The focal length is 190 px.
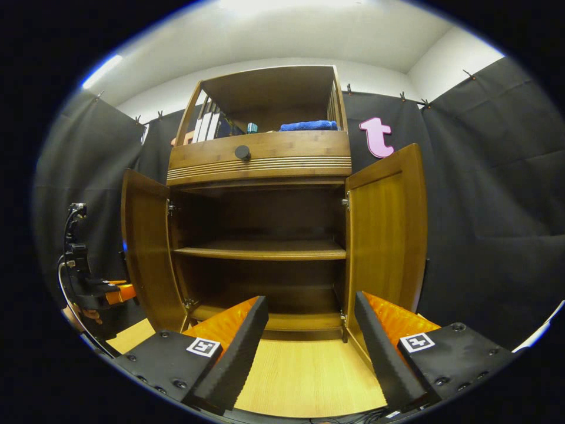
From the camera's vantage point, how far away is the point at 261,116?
90.9 centimetres

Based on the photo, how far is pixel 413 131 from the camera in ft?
2.82

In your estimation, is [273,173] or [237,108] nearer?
[273,173]

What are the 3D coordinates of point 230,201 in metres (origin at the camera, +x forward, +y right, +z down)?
(0.891, -0.253, -0.060)

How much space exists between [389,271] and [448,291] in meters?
0.87

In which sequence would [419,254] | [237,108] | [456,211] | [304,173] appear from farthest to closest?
[237,108] → [456,211] → [304,173] → [419,254]

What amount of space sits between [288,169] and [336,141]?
163 millimetres

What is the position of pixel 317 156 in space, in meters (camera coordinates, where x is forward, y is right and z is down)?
(0.467, 0.088, -0.165)

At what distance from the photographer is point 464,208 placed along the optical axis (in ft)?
2.02

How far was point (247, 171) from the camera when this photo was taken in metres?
0.48

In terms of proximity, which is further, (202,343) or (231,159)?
(231,159)

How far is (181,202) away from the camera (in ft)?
1.85

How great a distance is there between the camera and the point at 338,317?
520 mm

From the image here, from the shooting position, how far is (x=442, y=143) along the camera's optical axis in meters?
0.75

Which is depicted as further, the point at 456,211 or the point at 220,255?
the point at 456,211

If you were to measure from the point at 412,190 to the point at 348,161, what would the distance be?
0.972ft

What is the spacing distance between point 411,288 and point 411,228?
0.287 feet

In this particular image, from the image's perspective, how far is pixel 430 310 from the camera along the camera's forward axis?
2.218ft

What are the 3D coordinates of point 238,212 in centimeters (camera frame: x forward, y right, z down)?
(88.5, -21.3, 0.1)

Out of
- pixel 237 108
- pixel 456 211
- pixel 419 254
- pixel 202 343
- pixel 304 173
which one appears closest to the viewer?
pixel 202 343

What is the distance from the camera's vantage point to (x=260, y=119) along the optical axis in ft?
2.97

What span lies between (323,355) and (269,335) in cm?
21.2

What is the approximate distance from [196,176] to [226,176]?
0.10 meters
